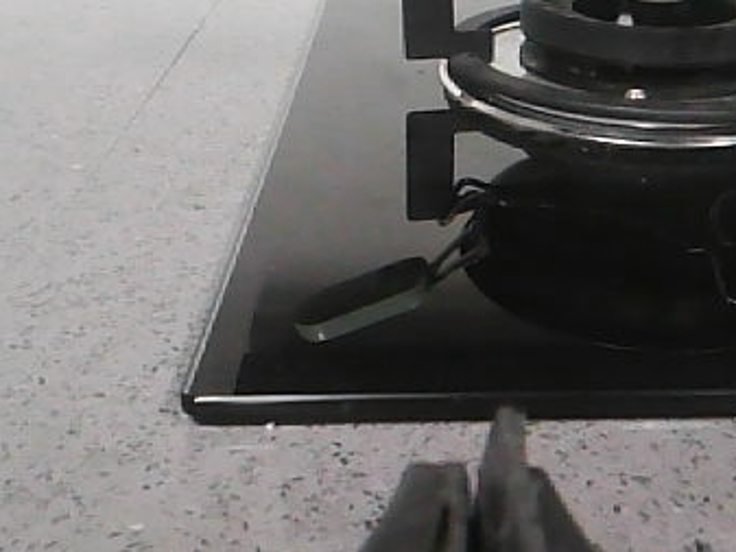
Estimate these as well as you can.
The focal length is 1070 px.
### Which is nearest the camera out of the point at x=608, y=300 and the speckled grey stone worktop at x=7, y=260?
The point at x=608, y=300, by the look of it.

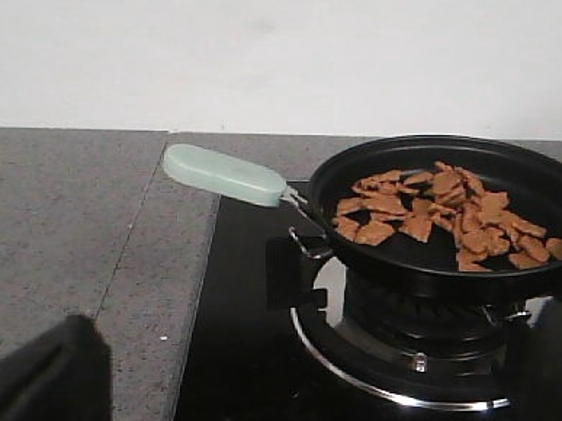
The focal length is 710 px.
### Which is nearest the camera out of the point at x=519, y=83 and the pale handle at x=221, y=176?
The pale handle at x=221, y=176, by the look of it.

